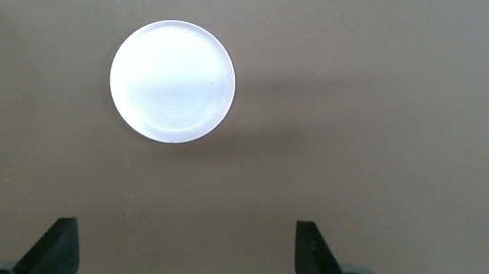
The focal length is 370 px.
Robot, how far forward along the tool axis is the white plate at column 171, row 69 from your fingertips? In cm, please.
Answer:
41.0 cm
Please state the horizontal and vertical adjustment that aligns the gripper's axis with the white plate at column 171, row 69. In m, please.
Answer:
0.052 m left, 0.051 m up
